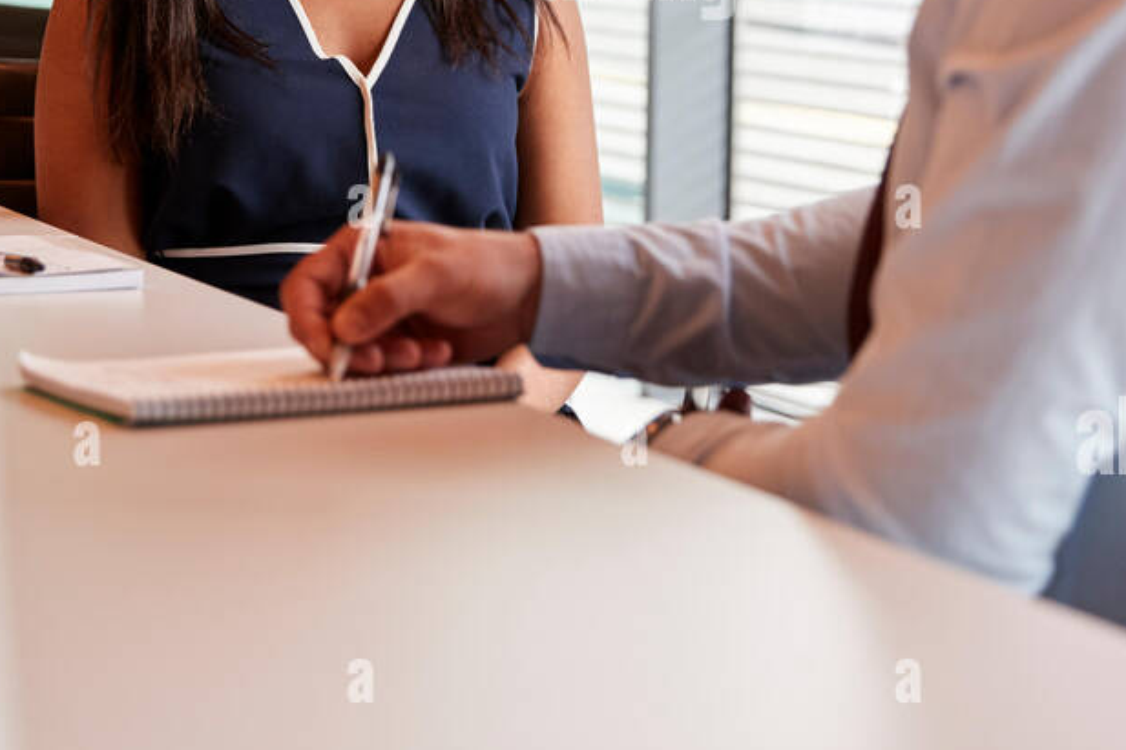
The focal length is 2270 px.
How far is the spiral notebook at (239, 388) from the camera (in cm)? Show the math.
Endpoints: (25, 388), (522, 381)
Actual span ≈ 30.2 cm
Span in pixels = sqrt((522 - 25)^2 + (388 - 381)^2) = 497 px
Depth = focal length * actual span / span in pixels = 2270 * 30.2 / 497 = 137.9 cm
